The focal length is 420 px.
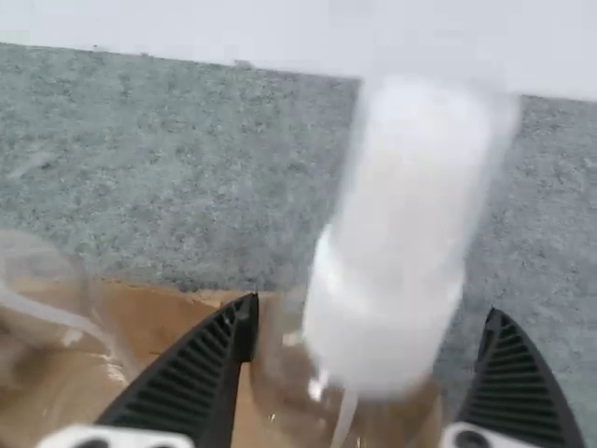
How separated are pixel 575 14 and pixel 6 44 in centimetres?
46.5

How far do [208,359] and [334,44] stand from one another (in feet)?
1.027

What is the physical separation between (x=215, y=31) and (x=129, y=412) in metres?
0.329

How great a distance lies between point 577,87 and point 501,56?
0.079 m

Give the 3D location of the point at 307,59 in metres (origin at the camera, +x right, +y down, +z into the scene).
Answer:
(0.000, -0.142, 0.361)

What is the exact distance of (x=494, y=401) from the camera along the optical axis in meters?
0.087

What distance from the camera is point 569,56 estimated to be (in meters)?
0.347

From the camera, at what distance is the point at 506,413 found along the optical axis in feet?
0.276

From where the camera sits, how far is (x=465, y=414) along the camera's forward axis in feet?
0.276

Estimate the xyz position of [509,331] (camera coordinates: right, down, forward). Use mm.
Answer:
(53, 28, 111)

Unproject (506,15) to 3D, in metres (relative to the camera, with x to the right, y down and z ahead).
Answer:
(0.153, -0.161, 0.325)

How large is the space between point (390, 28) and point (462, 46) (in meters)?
0.062

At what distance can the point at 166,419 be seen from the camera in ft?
0.275

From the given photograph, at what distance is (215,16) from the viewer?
0.336 metres

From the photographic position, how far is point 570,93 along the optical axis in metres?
0.373

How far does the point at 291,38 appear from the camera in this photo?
0.347 meters

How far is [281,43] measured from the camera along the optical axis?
0.351 m
